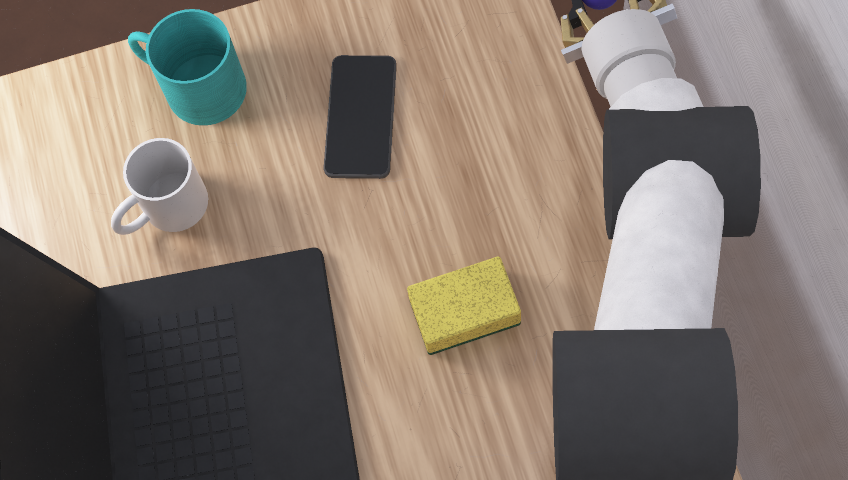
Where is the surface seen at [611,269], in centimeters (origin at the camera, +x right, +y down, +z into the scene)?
(14.2, 2.2, 104.6)

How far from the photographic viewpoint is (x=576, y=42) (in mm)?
1254

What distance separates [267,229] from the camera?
1447 millimetres

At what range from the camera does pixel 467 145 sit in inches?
57.84

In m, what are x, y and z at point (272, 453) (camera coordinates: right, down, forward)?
(-0.147, 0.207, 1.342)

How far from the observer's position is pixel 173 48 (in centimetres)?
149.0

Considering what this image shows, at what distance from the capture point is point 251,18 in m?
1.547

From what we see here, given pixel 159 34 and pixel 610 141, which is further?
pixel 159 34

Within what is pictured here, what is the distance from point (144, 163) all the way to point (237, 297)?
6.75 inches

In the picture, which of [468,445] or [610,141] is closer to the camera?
[610,141]

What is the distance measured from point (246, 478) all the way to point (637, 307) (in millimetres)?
508

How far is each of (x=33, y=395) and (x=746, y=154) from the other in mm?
652

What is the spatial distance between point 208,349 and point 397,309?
0.637ft

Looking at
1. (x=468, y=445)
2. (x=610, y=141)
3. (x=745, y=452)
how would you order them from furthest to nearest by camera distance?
(x=745, y=452) → (x=468, y=445) → (x=610, y=141)

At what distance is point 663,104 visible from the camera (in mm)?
1154

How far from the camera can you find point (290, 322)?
1.393 meters

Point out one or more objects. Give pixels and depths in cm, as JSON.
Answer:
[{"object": "sponge", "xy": [464, 305], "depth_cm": 135.9}]

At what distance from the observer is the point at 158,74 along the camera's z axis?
1418 millimetres
